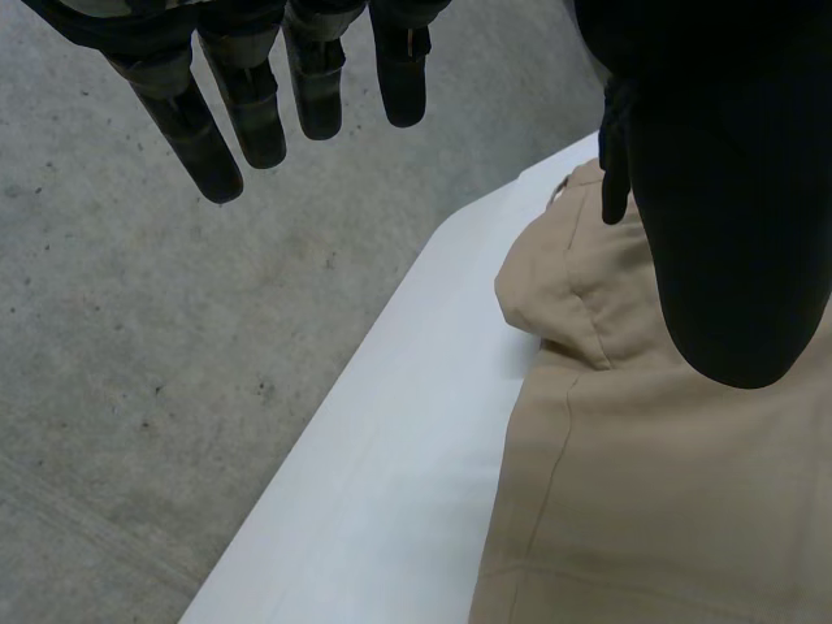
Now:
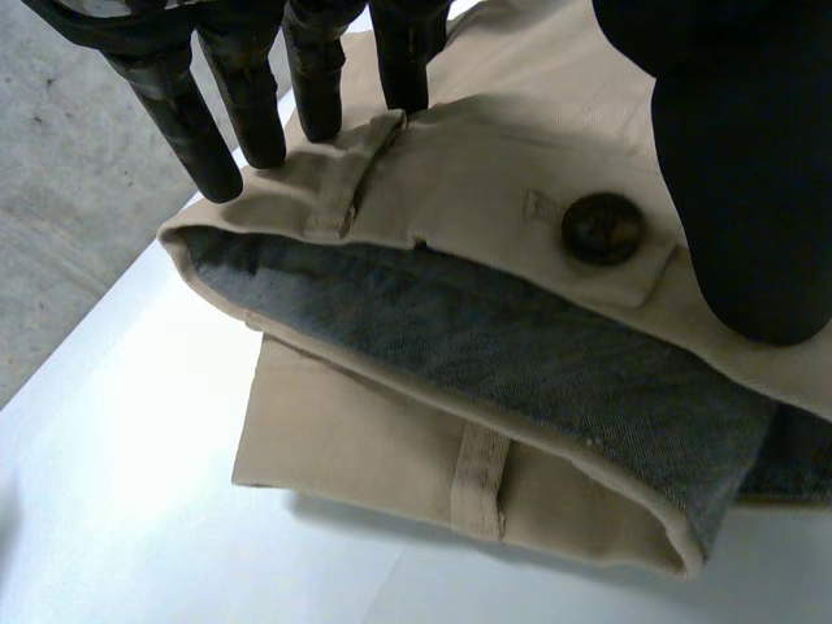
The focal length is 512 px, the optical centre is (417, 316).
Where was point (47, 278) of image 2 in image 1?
[143, 586]
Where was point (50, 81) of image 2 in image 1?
[158, 388]
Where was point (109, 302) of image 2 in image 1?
[204, 601]
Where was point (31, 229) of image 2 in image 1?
[132, 535]
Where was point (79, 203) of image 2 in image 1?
[177, 498]
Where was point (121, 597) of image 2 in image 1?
out of view
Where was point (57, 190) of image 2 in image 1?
[158, 489]
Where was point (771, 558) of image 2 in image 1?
out of view
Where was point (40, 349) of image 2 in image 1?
out of view
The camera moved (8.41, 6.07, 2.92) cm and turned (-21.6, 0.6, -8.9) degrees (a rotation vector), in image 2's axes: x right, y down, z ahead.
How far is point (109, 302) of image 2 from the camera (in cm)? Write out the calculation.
Match in image 1: (204, 601)
Lens distortion: small
With the camera's turn undone = (204, 601) rotated by (21.6, -0.6, 8.9) degrees = (198, 353)
Shift in x = 198 - 109 = 89 px
Pixels from centre = 198 - 417 = -219 px
Depth = (focal length × move right - pixels from centre × move ahead) / shift = (512 × 8.41 - (-219) × 2.92) / 89 = (4305.92 - (-639.48)) / 89 = 4945.4 / 89 = 55.6 cm
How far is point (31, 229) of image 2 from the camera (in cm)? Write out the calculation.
Match in image 1: (132, 535)
Lens distortion: small
With the camera's turn undone = (132, 535) rotated by (21.6, -0.6, 8.9) degrees = (130, 288)
Shift in x = 130 - 31 = 99 px
Pixels from centre = 130 - 417 = -287 px
Depth = (focal length × move right - pixels from centre × move ahead) / shift = (512 × 8.41 - (-287) × 2.92) / 99 = (4305.92 - (-838.04)) / 99 = 5143.96 / 99 = 52.0 cm
